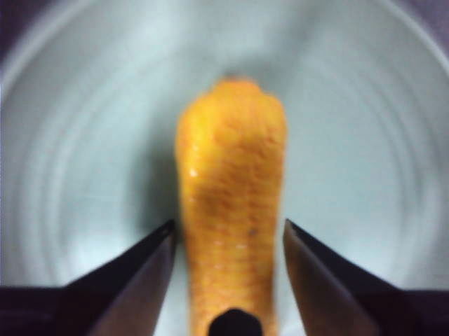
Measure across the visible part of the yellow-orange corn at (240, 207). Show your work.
Real size ~ 3.4 cm
Endpoints: (180, 207), (278, 207)
Apparent size = 278 - 180 = 98 px
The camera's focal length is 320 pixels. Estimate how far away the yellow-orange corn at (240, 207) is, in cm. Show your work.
Depth = focal length * real size / apparent size = 320 * 3.4 / 98 = 11.1 cm
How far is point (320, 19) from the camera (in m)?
0.12
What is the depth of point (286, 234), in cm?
12.3
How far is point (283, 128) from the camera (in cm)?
10.3
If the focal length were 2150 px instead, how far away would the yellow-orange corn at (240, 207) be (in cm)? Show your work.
Depth = focal length * real size / apparent size = 2150 * 3.4 / 98 = 74.6 cm
